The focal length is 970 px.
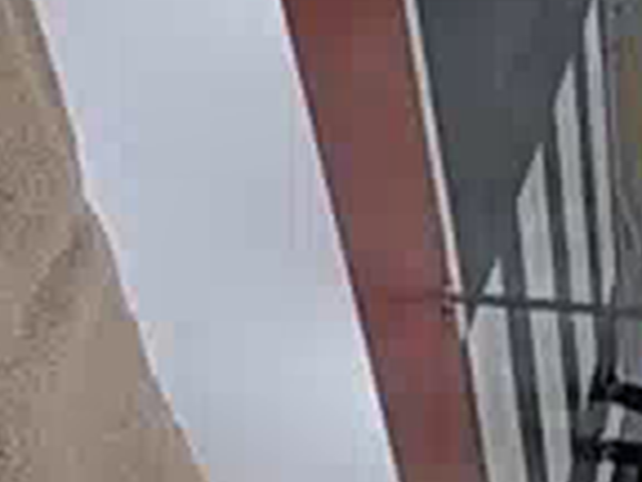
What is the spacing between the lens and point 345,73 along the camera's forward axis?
2.671 m

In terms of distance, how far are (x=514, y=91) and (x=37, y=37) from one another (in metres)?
4.398

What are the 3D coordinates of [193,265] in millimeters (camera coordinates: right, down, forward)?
(-54, 10, 403)

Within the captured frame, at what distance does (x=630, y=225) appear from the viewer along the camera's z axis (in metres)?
7.616

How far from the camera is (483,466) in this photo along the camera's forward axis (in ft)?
14.091

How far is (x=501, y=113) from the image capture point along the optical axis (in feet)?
14.207

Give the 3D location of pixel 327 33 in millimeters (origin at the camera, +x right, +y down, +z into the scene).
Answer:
(9, -544, 2551)

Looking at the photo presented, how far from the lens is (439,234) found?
3.562 metres

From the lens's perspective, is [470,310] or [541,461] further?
[541,461]

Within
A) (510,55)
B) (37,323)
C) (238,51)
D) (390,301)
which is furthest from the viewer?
(510,55)

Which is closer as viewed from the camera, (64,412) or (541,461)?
(64,412)

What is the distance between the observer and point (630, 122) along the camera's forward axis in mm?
7615

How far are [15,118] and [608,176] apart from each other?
6.806 metres

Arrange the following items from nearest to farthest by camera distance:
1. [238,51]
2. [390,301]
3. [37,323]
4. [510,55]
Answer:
[37,323], [238,51], [390,301], [510,55]

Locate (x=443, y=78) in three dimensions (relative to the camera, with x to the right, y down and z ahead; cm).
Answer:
(41.8, -58.1, 353.1)

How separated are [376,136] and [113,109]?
2.589 meters

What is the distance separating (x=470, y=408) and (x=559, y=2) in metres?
2.468

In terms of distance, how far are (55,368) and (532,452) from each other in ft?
16.959

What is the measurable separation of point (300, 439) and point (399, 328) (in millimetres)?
2696

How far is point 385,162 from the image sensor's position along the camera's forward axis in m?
3.005

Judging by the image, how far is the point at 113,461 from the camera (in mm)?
347

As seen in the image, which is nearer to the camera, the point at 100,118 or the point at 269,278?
the point at 100,118

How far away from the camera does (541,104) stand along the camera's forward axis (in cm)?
509.6
